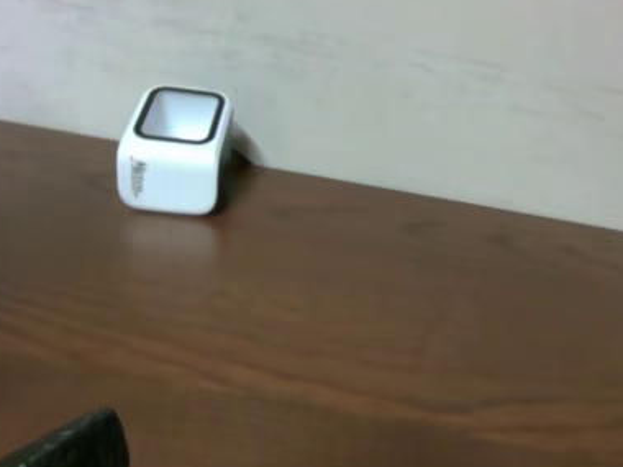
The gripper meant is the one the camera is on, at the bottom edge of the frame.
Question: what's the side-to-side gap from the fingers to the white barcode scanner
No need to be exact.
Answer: Left 7 in.

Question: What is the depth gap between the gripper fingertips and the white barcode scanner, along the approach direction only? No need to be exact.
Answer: 15 in.

